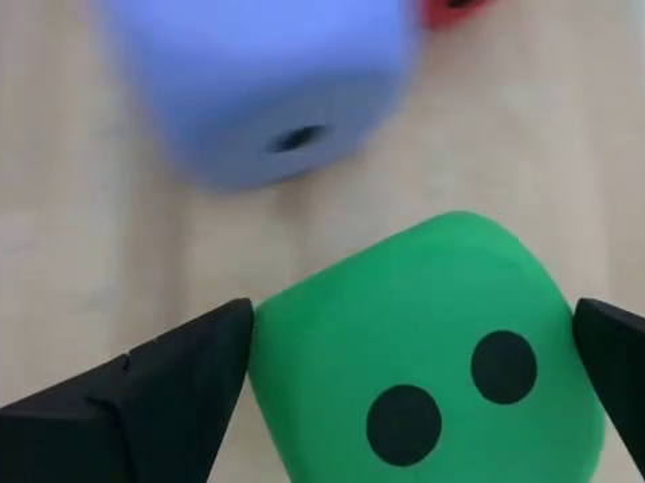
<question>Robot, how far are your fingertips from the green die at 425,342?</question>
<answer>About 1.2 cm.</answer>
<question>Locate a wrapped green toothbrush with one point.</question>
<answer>I don't see a wrapped green toothbrush.</answer>
